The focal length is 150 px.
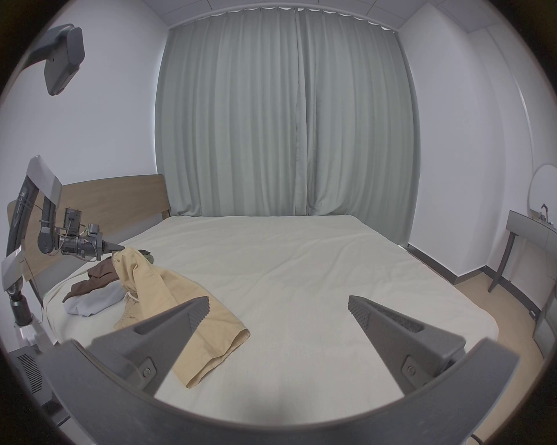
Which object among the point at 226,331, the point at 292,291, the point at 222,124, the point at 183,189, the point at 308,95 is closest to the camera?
the point at 226,331

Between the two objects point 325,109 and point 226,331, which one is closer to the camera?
point 226,331

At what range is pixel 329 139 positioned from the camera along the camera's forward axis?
123.4 centimetres

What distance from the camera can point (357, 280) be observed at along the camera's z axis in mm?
515

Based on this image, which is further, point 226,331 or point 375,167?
point 375,167

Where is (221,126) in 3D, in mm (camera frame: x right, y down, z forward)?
(-534, -916, 1222)

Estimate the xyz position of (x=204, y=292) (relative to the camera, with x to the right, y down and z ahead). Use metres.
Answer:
(-0.214, 0.201, 0.386)

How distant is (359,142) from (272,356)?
1.639 m

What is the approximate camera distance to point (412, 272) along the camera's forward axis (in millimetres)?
517

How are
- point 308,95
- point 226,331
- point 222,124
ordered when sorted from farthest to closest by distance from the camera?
point 222,124 → point 308,95 → point 226,331

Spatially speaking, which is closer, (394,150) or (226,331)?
(226,331)

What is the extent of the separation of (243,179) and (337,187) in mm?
897

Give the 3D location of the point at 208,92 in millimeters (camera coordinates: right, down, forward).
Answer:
(-688, -1295, 1110)

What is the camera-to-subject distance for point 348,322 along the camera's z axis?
0.344 meters

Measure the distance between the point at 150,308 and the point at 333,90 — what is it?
1.873 m

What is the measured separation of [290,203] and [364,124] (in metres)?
1.078

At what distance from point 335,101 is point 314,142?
0.458 m

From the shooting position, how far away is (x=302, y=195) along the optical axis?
1.409m

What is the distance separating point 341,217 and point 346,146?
67.8 cm

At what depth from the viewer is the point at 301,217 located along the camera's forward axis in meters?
1.407

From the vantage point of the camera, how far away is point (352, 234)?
97.7 cm

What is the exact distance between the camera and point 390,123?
1.126 metres

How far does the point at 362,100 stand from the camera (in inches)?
42.80
